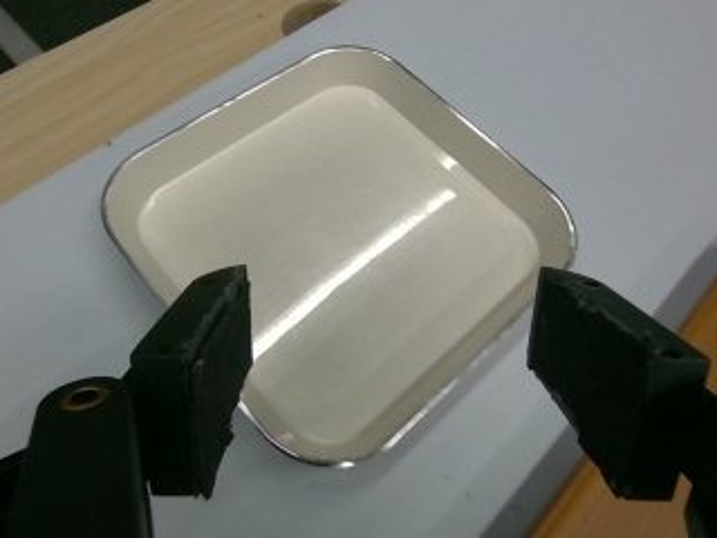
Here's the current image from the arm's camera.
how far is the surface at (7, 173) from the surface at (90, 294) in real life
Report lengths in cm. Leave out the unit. 10
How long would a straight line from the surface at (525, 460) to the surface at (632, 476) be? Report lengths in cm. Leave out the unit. 11
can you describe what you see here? a shallow, empty off-white tray sits on a pale surface between two dark gripper fingers, with some light wood in the top left corner.
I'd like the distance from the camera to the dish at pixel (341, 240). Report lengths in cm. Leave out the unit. 21
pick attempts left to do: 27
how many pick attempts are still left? there are 27 pick attempts left.
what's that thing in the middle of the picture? it's an empty cream-coloured tray with a shiny metallic rim.
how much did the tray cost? can't tell from the photo.
